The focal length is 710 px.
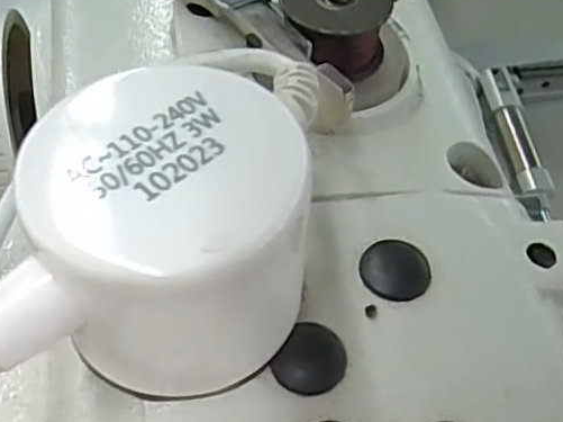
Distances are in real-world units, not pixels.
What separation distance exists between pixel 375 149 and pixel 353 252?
0.029 meters

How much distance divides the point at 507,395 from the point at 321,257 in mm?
38

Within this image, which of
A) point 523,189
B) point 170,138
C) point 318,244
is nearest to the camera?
point 170,138

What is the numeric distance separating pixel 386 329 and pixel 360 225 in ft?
0.070

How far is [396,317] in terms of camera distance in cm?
11.8

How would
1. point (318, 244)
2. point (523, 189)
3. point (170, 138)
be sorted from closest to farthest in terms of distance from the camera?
point (170, 138), point (318, 244), point (523, 189)

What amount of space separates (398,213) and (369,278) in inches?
0.65

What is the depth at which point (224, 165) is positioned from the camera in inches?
3.68

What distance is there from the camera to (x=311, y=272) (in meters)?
0.123

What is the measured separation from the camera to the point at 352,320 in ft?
0.383

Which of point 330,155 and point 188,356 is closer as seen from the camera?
point 188,356

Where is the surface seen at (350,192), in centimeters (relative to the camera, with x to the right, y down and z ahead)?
(1.3, -0.3, 13.6)

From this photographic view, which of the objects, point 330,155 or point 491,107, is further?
point 491,107

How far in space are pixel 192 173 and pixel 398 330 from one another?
0.151 ft

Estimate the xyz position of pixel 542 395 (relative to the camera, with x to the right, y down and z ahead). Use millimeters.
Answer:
(40, 28, 109)

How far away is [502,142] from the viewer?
379mm

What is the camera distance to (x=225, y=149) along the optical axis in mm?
95

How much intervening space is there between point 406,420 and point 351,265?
2.9cm

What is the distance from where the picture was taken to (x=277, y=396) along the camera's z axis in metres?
0.108

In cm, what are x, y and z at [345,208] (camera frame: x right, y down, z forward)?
(1.2, 0.0, 13.2)

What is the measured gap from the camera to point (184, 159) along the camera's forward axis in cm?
9.4

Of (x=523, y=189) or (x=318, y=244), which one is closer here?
(x=318, y=244)

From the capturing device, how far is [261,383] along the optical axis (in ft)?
0.359
